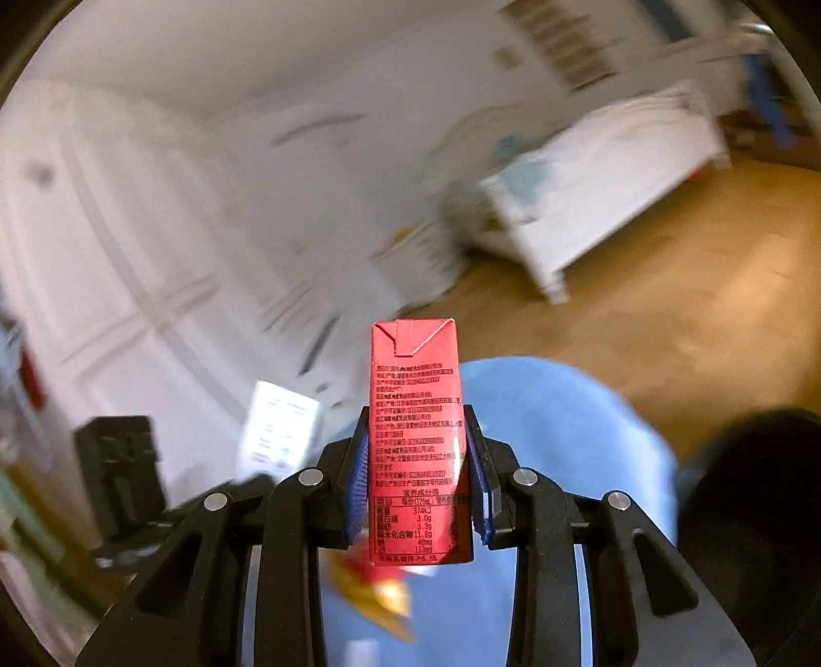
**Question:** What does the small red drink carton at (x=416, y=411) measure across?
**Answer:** 3.2 centimetres

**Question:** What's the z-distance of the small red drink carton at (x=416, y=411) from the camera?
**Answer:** 10.6 centimetres

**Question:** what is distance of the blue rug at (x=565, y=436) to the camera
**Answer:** 30.1 centimetres

